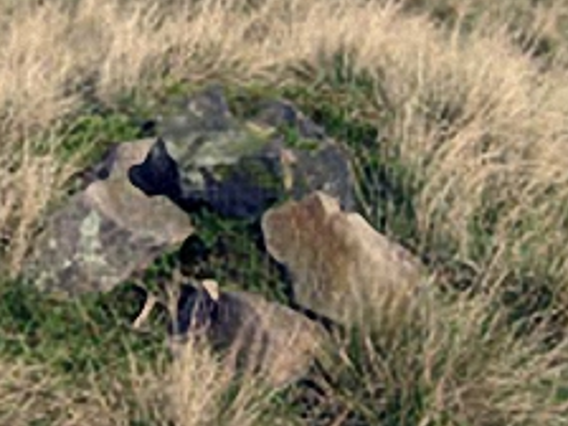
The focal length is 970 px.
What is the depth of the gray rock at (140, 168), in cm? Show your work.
Edge pixels: (96, 172), (180, 172)
Real size ~ 32.8 cm
Size in pixels = 180 - 96 = 84 px
Distance = focal length * real size / size in pixels = 970 * 32.8 / 84 = 378.8 cm
